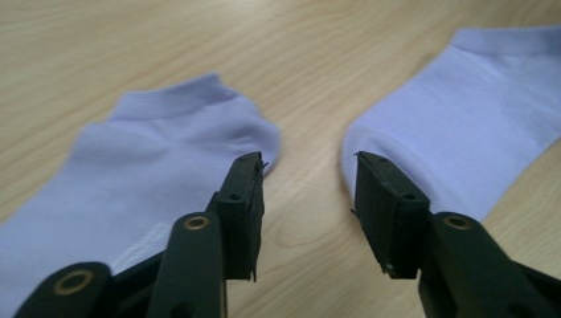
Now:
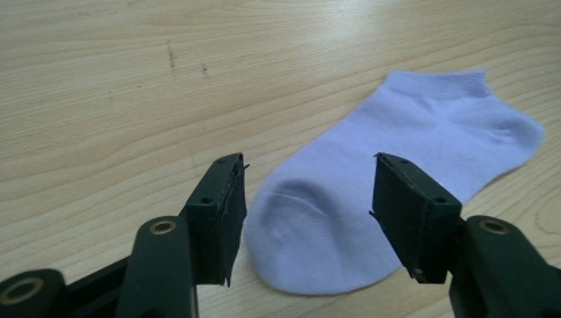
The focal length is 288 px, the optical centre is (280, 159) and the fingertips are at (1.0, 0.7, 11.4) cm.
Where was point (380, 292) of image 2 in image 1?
out of view
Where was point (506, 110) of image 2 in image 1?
[240, 115]
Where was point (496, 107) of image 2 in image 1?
[234, 113]
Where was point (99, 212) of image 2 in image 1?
out of view
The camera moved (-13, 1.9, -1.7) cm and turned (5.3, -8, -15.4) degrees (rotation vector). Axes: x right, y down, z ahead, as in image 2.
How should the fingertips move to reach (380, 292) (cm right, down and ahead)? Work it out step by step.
Same point in image 1: out of view, so can't triangulate
Depth by eye ≈ 13.7 cm
Right of the camera = (x - centre x) · depth / focal length = (380 - 280) · 13.7 / 288 = 4.8 cm
Down from the camera = (y - centre y) · depth / focal length = (292 - 159) · 13.7 / 288 = 6.3 cm
From the fingertips = (right, down, depth) - fingertips = (4.8, 6.3, 13.7) - (1.0, 0.7, 11.4) = (3.8, 5.6, 2.3) cm
Between the fingers? no
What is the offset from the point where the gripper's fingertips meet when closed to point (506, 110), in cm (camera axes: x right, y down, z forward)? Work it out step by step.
Same point in image 1: (240, 115)
Lens distortion: small
Corrected for the turn = (240, 115) rotated by (-5.3, 8, 15.4) degrees = (290, 138)
Shift in x = 290 - 506 = -216 px
Pixels from centre = 290 - 280 = 10 px
Depth = (focal length · move right - pixels from centre · move ahead) / shift = (288 · (-13) - 10 · (-1.7)) / (-216) = (-3744 - (-17)) / (-216) = -3727 / (-216) = 17.3 cm
Right of the camera = (x - centre x) · depth / focal length = (506 - 280) · 17.3 / 288 = 13.6 cm
Down from the camera = (y - centre y) · depth / focal length = (110 - 159) · 17.3 / 288 = -2.9 cm
From the fingertips = (right, down, depth) - fingertips = (13.6, -2.9, 17.3) - (1.0, 0.7, 11.4) = (12.6, -3.6, 5.9) cm
Between the fingers? no
